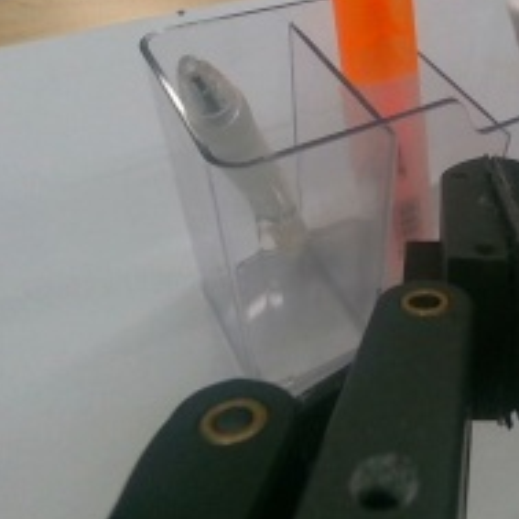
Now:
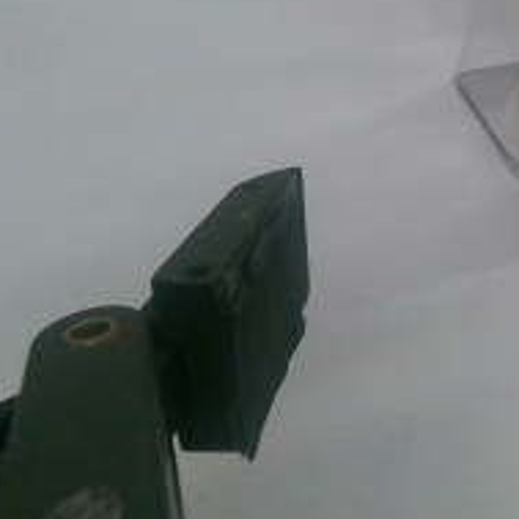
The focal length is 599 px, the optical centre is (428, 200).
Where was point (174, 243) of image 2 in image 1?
out of view
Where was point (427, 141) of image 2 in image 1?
[161, 363]
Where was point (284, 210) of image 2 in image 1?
on the gripper
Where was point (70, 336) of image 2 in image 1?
on the gripper
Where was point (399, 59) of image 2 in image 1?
[146, 262]
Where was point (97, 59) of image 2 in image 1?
out of view
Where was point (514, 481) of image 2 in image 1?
out of view
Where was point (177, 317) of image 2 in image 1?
on the gripper
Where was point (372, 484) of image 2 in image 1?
out of view
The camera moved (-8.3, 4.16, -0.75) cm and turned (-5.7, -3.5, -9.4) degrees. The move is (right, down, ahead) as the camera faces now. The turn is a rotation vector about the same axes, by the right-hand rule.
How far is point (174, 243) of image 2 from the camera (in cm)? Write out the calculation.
Same point in image 1: out of view, so can't triangulate
Estimated depth ≈ 17.2 cm
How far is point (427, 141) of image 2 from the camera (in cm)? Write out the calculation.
Same point in image 1: (161, 363)
Lens distortion: small
With the camera's turn undone = (161, 363) rotated by (5.7, 3.5, 9.4) degrees = (191, 257)
Shift in x = 191 - 427 = -236 px
Pixels from centre = 191 - 428 = -237 px
Depth = (focal length × move right - pixels from centre × move ahead) / shift = (599 × (-8.3) - (-237) × (-0.75)) / (-236) = (-4971.7 - 177.75) / (-236) = -5149.45 / (-236) = 21.8 cm
